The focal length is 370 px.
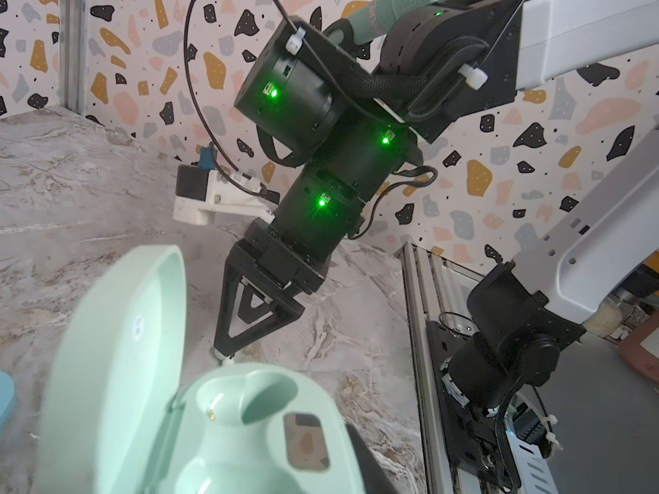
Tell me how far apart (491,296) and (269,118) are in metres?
0.300

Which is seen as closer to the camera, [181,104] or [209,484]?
[209,484]

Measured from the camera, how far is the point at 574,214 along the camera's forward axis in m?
0.392

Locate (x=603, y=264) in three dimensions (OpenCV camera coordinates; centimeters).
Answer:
(22.9, 1.4, 37.2)

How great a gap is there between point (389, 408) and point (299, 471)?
37.2 centimetres

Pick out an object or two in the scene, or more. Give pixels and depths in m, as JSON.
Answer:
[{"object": "open mint charging case", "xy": [248, 463], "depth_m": 0.065}]

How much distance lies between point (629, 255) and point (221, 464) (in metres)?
0.406

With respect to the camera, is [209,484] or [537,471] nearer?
[209,484]

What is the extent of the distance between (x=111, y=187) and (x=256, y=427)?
53.1 cm

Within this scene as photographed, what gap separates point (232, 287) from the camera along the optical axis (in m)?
0.269

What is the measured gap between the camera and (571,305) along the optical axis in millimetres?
384

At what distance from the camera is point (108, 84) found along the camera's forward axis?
65.8 cm

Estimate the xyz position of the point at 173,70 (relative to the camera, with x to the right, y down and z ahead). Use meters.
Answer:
(-0.297, -0.312, 0.643)

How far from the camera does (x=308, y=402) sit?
7.8 cm

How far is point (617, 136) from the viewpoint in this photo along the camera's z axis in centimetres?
66.0

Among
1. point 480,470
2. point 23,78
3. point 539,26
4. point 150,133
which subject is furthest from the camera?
point 150,133

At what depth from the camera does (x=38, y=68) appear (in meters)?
0.566

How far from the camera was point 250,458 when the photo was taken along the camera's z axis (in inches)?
2.60
